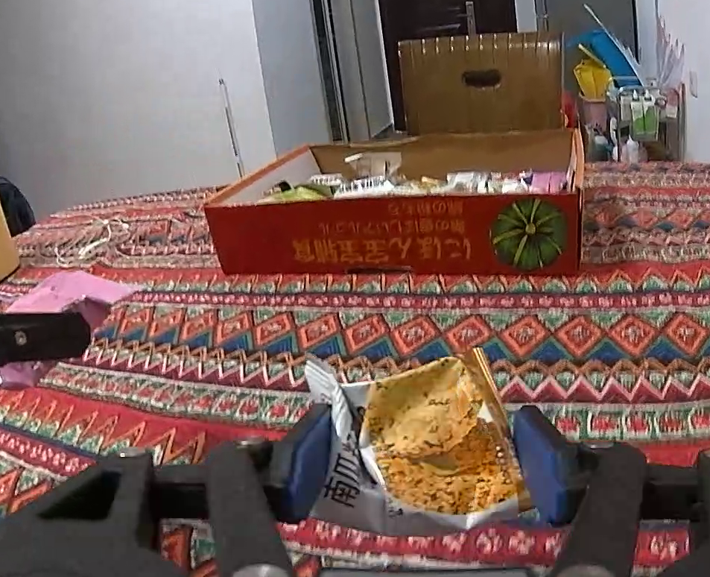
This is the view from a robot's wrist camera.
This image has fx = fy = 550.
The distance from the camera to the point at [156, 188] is 3.29 meters.
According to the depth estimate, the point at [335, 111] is 3.79 meters from the camera.
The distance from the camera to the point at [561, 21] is 2.58 meters.
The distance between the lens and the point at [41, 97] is 3.27 meters.
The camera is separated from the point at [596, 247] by 0.43 meters.
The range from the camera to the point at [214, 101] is 2.91 meters.
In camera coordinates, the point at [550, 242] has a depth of 0.39 meters.
